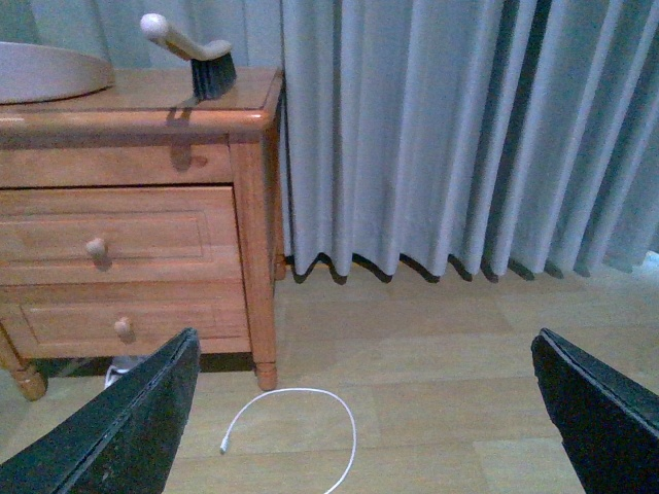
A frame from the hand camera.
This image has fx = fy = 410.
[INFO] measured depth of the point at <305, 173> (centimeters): 85.2
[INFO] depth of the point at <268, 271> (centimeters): 59.8
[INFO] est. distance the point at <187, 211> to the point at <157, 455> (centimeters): 48.9
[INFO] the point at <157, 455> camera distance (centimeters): 8.2
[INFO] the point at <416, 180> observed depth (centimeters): 89.6
